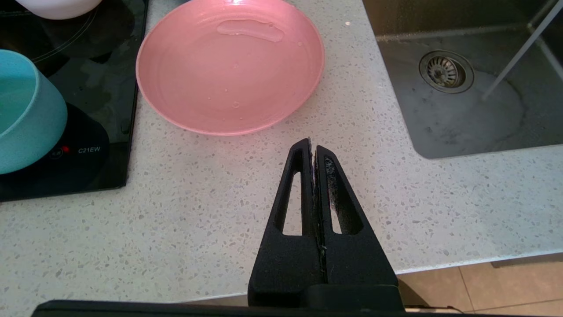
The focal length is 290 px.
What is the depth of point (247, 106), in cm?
31.5
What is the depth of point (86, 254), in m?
0.249
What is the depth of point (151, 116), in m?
0.311
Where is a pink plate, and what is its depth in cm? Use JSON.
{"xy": [231, 56], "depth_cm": 35.2}
